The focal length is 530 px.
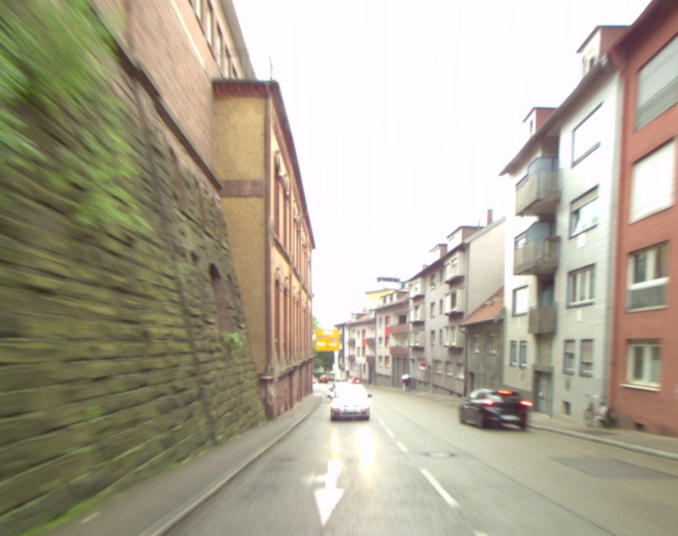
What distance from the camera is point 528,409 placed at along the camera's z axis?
53.2 feet

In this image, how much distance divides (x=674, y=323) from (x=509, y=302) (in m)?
15.3

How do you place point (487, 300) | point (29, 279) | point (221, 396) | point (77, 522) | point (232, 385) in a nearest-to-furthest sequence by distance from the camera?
1. point (77, 522)
2. point (29, 279)
3. point (221, 396)
4. point (232, 385)
5. point (487, 300)

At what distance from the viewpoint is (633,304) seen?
16803 millimetres

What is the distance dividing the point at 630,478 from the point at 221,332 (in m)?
11.3

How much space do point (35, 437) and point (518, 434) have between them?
49.0 ft

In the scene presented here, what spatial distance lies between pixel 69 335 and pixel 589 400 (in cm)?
1778

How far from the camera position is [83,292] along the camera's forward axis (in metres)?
7.58

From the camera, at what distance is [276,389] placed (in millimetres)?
20304

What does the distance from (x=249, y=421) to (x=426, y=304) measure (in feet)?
134

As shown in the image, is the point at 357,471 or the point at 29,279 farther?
the point at 357,471

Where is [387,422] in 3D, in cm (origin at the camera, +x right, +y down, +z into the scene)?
(203, 635, 2115)

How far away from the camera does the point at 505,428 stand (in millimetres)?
18833

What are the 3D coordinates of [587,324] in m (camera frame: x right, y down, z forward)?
(9.25, 2.11, 19.56)

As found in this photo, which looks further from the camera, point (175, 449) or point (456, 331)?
point (456, 331)

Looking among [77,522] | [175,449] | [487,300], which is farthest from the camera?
[487,300]

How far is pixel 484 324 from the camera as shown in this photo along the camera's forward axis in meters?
34.3

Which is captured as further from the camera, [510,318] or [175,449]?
[510,318]

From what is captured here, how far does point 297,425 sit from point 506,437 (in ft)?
26.0

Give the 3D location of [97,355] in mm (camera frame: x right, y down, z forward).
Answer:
(-3369, 1228, 7332)

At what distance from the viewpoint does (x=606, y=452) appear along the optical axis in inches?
483

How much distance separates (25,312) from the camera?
5.95m

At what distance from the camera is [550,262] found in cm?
2272
